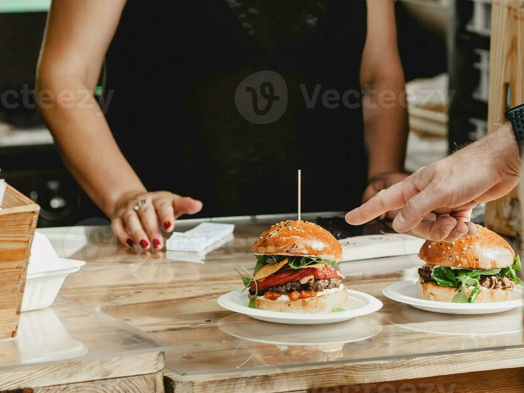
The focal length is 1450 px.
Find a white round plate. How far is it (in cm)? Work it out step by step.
Position in the image: (300, 319)
Endpoints: (217, 302), (377, 309)
Apparent size = √((377 − 217)² + (309 − 302)²) = 160 px
Real size ≈ 18.4 cm
Depth = focal length × real size / apparent size = 1450 × 18.4 / 160 = 166.7 cm
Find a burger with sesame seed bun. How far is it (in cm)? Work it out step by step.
Position in the image: (296, 270)
Endpoints: (257, 261), (343, 279)
Apparent size = √((343 − 257)² + (279 − 261)²) = 88 px
Real size ≈ 10.2 cm
Depth = focal length × real size / apparent size = 1450 × 10.2 / 88 = 168.1 cm
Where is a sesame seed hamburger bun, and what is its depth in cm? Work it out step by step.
Position in the image: (469, 252)
Endpoints: (418, 253), (514, 251)
Apparent size = √((514 − 418)² + (253 − 251)²) = 96 px
Real size ≈ 11.3 cm
Depth = focal length × real size / apparent size = 1450 × 11.3 / 96 = 170.7 cm
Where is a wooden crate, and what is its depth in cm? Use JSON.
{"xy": [512, 88], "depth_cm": 207.9}
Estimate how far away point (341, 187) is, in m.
2.485
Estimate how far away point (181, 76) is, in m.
2.326
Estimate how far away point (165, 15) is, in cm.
225.2
